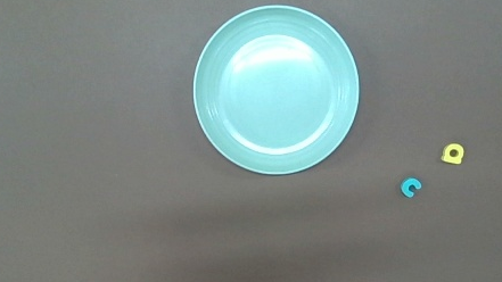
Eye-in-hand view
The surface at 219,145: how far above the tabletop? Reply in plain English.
Measured up from the tabletop, the surface at 219,145 is at 0.7 inches.
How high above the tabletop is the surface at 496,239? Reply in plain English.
The surface at 496,239 is 0.0 inches above the tabletop.
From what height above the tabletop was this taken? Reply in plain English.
The lens's height over the tabletop is 22.2 inches.
